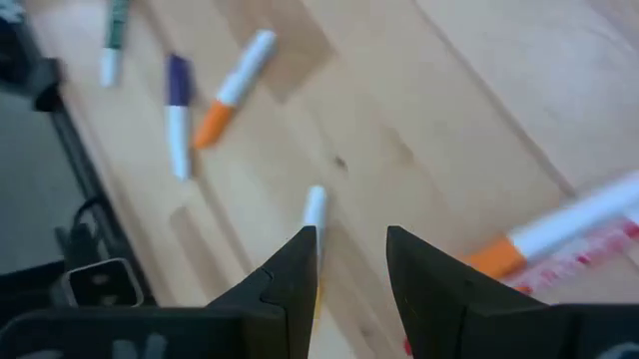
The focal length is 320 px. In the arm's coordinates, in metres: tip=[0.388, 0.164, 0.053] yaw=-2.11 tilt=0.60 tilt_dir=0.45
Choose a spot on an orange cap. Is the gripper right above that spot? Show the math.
Orange cap: at (500, 259)
Going straight down, the gripper lands at: (402, 213)
Error right in the picture ≈ 0.044 m
Error up in the picture ≈ -0.015 m
Picture right, in the arm's axes = (cos(yaw), sin(yaw)) = (cos(-2.11), sin(-2.11)) = (-0.513, -0.858)
Picture up, in the arm's axes = (-sin(yaw), cos(yaw)) = (0.858, -0.513)
Move = error right × picture right + error up × picture up = 0.044 × (-0.513, -0.858) + (-0.015) × (0.858, -0.513) = (-0.035, -0.030) m
Goal = tip + move = (0.388, 0.164) + (-0.035, -0.030) = (0.353, 0.134) m
Length of the move = √((-0.035)² + (-0.030)²) = 0.046 m
Lined up (within 0.02 m)? 0.046 ≥ 0.02, so no
